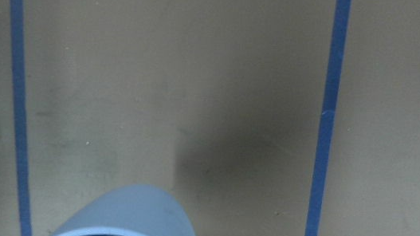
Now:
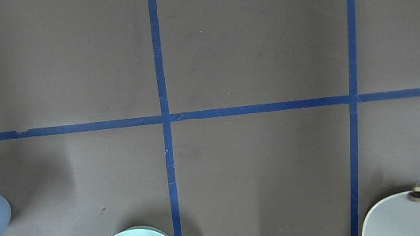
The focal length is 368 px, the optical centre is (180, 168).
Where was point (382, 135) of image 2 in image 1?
out of view
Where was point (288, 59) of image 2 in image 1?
[215, 205]
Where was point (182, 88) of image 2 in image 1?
[53, 215]
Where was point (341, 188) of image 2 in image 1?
out of view
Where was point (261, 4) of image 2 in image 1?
[182, 119]
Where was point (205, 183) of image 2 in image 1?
out of view
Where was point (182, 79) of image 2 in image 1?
[54, 203]
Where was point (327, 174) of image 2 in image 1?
out of view
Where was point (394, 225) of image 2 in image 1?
out of view
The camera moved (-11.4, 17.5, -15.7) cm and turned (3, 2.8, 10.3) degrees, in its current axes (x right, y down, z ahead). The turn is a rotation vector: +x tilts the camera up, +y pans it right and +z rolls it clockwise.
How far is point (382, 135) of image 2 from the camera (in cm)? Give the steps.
In image 1: out of view, so can't triangulate
Depth ≈ 47.1 cm
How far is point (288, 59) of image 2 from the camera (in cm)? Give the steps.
In image 1: (215, 205)
Lens distortion: small
Without the rotation = (215, 205) rotated by (-3, -2.8, -10.3) degrees = (205, 219)
Disparity in y = 219 − 59 = 160 px
Pixels from centre = 219 − 168 = 51 px
Depth = (focal length × move down − pixels from centre × move ahead) ÷ disparity = (368 × 17.5 − 51 × (-15.7)) ÷ 160 = (6440 − (-800.7)) ÷ 160 = 7240.7 ÷ 160 = 45.3 cm
